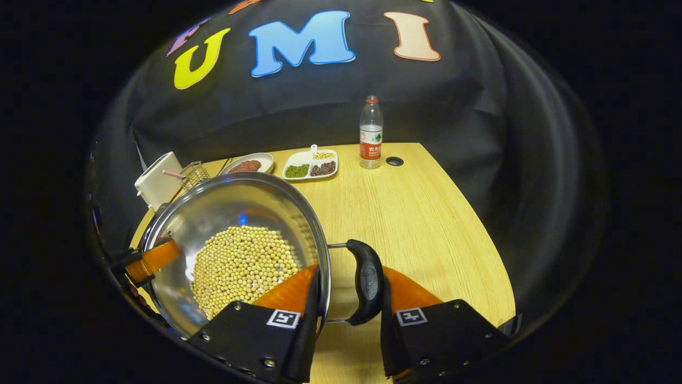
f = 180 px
* **camera proximity the wooden counter at 419,213 vs the spot at pixel 409,157:** the wooden counter at 419,213
* **how much farther the spot at pixel 433,142 is than the spot at pixel 418,87:** 135mm
* **the spot at pixel 393,220 camera distance:** 334mm
* **lens-to-spot at pixel 374,196 distance:** 397mm
* **measured depth of the spot at pixel 412,108:** 507mm
* **the spot at pixel 371,148 camera distance:** 443mm
